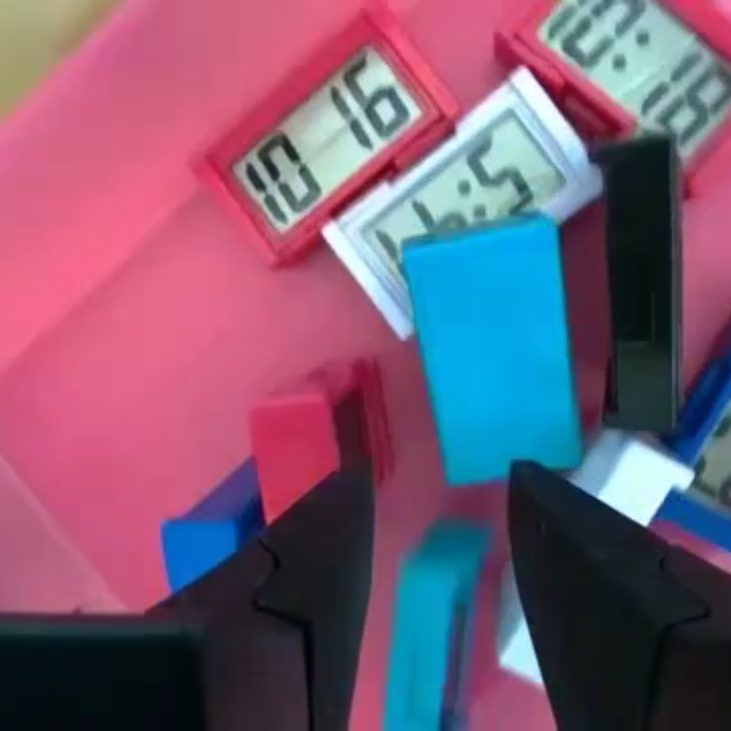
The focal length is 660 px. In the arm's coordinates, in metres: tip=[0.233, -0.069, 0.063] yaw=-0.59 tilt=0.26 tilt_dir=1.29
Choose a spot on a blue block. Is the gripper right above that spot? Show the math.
Blue block: at (494, 346)
Where the gripper would land: (436, 430)
Gap right in the image ≈ 0.013 m
Gap up in the image ≈ 0.021 m
Image right, in the arm's axes = (cos(yaw), sin(yaw)) = (cos(-0.59), sin(-0.59)) = (0.831, -0.556)
Image up, in the arm's axes = (-sin(yaw), cos(yaw)) = (0.556, 0.831)
Move = gap right × image right + gap up × image up = 0.013 × (0.831, -0.556) + 0.021 × (0.556, 0.831) = (0.022, 0.010) m
Target = tip + move = (0.233, -0.069) + (0.022, 0.010) = (0.255, -0.059) m
Length of the move = √(0.022² + 0.010²) = 0.024 m
Lined up (within 0.02 m)? 0.024 ≥ 0.02, so no
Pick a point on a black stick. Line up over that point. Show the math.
Black stick: at (640, 275)
Where the gripper would land: (436, 430)
Gap right in the image ≈ 0.042 m
Gap up in the image ≈ 0.036 m
Image right, in the arm's axes = (cos(yaw), sin(yaw)) = (cos(-0.59), sin(-0.59)) = (0.831, -0.556)
Image up, in the arm's axes = (-sin(yaw), cos(yaw)) = (0.556, 0.831)
Move = gap right × image right + gap up × image up = 0.042 × (0.831, -0.556) + 0.036 × (0.556, 0.831) = (0.055, 0.007) m
Target = tip + move = (0.233, -0.069) + (0.055, 0.007) = (0.288, -0.062) m
Length of the move = √(0.055² + 0.007²) = 0.055 m
Lined up to begin with (within 0.02 m)? 0.055 ≥ 0.02, so no
